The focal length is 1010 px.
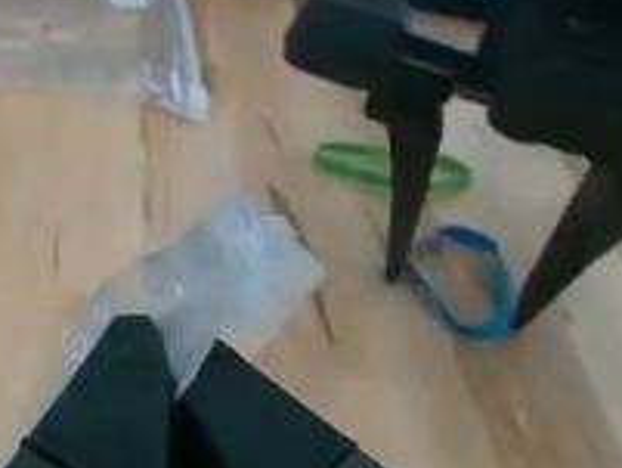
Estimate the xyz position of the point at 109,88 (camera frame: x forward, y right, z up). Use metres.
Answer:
(0.477, -0.097, 0.070)

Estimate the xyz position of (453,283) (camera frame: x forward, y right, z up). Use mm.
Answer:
(435, 55, -20)

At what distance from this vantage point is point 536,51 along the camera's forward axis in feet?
1.192

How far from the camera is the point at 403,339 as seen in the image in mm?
395

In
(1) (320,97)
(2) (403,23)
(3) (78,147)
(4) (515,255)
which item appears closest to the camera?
(2) (403,23)

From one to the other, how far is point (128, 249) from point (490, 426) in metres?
0.143

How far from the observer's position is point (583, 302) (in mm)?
455

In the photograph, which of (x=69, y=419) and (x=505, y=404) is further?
(x=505, y=404)

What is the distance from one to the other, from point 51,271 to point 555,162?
28.9cm

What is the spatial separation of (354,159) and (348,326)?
119 mm

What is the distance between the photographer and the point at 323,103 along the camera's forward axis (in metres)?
0.528

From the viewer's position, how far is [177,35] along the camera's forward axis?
0.542 meters

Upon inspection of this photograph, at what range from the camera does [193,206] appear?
16.56 inches

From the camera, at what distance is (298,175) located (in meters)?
0.466

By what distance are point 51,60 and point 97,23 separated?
2.11 inches

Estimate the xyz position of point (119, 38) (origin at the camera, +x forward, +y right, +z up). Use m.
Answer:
(0.520, -0.101, 0.103)

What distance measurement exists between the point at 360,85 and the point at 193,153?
0.334ft

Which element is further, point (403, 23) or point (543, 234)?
point (543, 234)

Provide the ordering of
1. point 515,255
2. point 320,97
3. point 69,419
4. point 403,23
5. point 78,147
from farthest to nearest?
point 320,97 → point 515,255 → point 78,147 → point 403,23 → point 69,419

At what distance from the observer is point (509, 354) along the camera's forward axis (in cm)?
40.9

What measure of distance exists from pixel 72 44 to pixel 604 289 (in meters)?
0.271

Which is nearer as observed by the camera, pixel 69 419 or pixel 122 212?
pixel 69 419

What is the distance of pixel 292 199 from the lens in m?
0.447
